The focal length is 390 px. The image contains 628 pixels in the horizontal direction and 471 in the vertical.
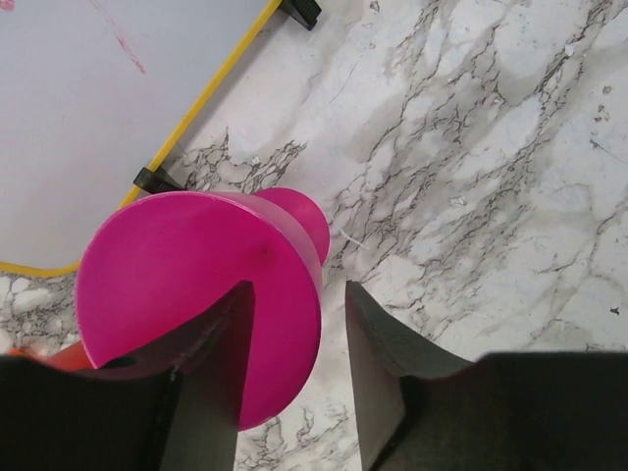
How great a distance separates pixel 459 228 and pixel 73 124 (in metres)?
0.256

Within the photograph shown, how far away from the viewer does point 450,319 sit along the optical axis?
0.289 meters

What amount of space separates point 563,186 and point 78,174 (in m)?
0.323

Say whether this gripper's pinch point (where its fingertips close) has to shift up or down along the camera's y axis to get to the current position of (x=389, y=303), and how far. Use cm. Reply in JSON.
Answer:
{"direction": "down", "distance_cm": 2.9}

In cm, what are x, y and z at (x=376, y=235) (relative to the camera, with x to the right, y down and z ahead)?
(4.3, -0.4, 28.3)

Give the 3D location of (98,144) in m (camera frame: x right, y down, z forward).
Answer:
(-0.132, -0.058, 0.231)

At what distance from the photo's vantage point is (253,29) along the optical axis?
0.790 feet

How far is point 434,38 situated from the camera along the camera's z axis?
10.21 inches

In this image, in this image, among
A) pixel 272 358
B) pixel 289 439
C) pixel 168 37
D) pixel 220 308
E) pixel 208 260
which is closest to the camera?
pixel 220 308

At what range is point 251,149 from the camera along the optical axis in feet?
0.916

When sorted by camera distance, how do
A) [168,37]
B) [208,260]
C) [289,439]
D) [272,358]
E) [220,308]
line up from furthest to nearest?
[289,439]
[168,37]
[208,260]
[272,358]
[220,308]

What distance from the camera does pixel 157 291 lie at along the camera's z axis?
0.532 feet

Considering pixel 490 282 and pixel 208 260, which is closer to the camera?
pixel 208 260

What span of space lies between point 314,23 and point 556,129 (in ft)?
0.594

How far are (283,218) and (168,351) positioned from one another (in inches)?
2.54

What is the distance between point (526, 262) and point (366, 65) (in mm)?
182

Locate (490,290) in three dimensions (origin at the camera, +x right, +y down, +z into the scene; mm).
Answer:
(128, 37, 283)

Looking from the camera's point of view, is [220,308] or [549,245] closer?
[220,308]

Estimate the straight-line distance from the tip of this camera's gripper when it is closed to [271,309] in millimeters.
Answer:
40

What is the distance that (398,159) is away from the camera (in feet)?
0.897

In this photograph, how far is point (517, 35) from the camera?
0.838ft

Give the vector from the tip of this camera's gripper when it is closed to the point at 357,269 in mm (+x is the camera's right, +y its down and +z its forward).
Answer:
(37, 3, 139)

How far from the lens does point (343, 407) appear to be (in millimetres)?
306

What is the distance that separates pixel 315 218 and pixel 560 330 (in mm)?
201

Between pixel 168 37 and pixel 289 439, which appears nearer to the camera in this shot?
pixel 168 37

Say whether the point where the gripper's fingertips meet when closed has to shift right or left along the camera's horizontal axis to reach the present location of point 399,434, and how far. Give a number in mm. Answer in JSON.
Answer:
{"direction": "right", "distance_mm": 19}

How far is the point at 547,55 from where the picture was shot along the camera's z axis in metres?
0.256
